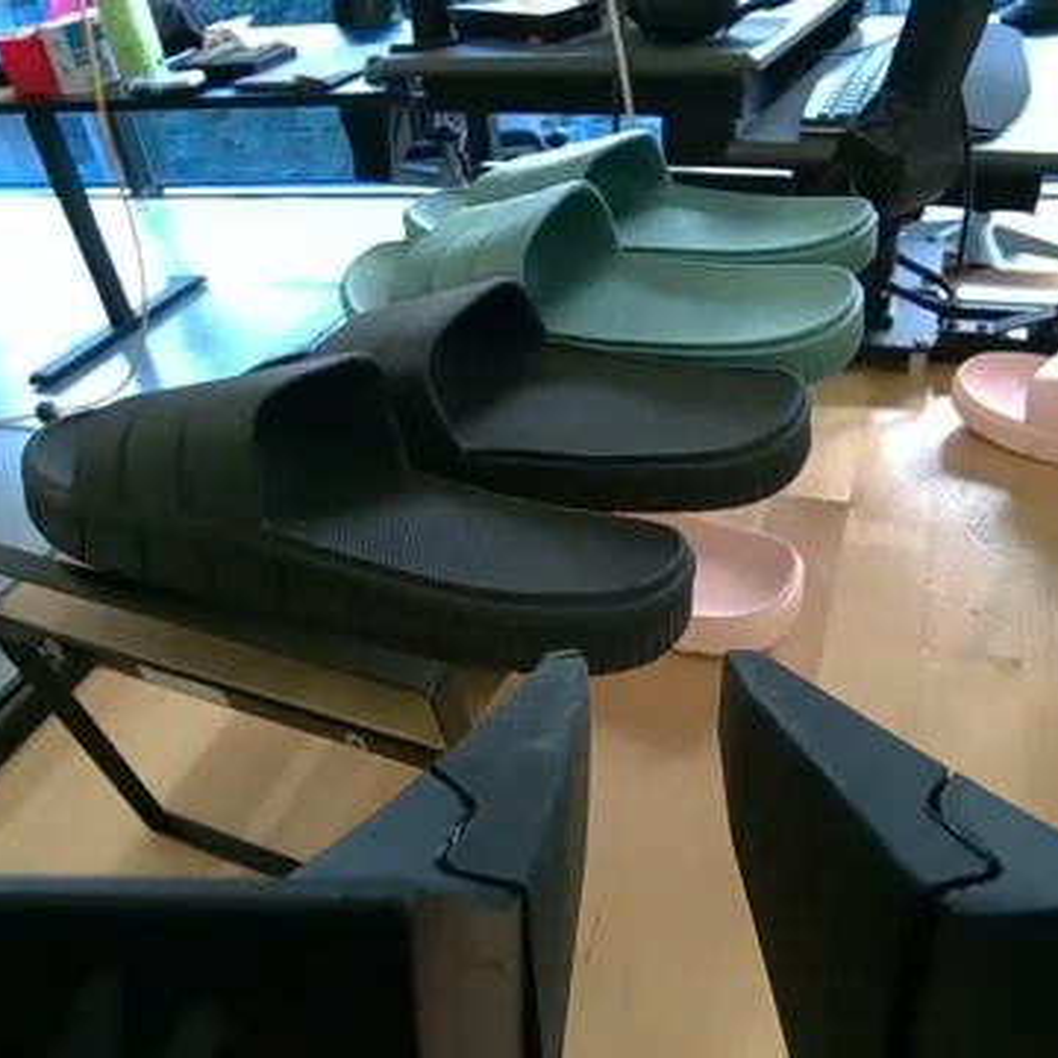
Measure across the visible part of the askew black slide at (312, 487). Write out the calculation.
Real size ≈ 21.1 cm
Opposite edges: (52, 425), (692, 578)
Apparent size = √((692 − 52)² + (578 − 425)²) = 658 px
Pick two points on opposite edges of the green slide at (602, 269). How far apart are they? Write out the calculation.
Real size ≈ 20.8 cm
Opposite edges: (417, 240), (858, 309)
Apparent size = √((858 − 417)² + (309 − 240)²) = 446 px
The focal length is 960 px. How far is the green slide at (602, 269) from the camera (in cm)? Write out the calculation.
Depth = focal length × real size / apparent size = 960 × 20.8 / 446 = 44.8 cm
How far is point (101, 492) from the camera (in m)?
0.288
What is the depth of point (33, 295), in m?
3.481
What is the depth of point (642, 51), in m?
1.071
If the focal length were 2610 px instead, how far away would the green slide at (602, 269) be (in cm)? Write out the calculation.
Depth = focal length × real size / apparent size = 2610 × 20.8 / 446 = 121.7 cm
